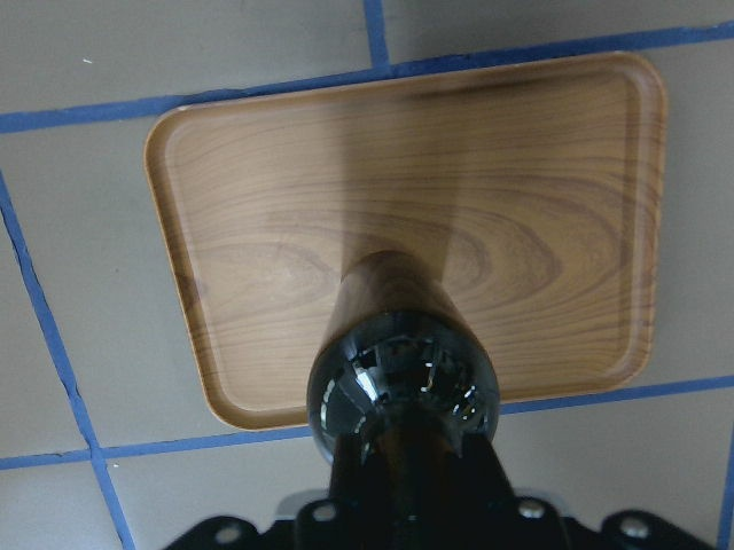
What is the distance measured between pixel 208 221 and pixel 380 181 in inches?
4.39

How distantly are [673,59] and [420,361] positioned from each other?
0.261 m

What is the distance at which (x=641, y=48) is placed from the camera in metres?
0.309

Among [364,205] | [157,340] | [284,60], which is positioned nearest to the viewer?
[284,60]

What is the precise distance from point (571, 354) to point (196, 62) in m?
0.310

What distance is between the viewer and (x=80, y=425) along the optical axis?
1.270ft

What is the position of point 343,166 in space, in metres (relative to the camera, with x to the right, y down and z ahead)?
(-0.018, -0.066, 0.327)

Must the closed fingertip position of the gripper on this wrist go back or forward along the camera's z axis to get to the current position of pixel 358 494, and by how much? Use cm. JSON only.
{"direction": "back", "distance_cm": 3.6}

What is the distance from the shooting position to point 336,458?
0.143 m

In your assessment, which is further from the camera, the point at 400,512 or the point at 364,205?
the point at 364,205

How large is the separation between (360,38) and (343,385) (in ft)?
0.691

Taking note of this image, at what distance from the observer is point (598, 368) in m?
0.380

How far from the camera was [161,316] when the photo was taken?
1.178 ft

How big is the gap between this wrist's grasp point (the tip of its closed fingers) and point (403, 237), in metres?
0.201

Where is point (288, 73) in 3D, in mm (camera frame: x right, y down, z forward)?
(-49, -117, 309)

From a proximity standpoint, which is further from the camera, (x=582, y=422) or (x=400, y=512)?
(x=582, y=422)

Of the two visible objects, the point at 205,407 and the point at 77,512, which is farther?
the point at 77,512

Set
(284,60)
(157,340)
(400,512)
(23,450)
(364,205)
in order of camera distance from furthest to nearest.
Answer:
(23,450) → (157,340) → (364,205) → (284,60) → (400,512)

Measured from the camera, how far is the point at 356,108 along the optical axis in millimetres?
316

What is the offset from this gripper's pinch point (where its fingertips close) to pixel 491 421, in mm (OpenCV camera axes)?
(31, -6, 28)

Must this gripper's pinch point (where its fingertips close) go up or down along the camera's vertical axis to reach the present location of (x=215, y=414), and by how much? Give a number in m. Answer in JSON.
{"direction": "down", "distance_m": 0.041}

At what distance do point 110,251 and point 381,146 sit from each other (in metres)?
0.187

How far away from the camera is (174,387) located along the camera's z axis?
1.241ft

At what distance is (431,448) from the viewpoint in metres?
0.144

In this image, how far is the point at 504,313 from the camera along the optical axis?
364mm

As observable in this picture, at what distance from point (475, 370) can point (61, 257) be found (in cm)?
28.8

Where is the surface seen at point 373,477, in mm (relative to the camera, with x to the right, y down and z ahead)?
(0, 51, 134)
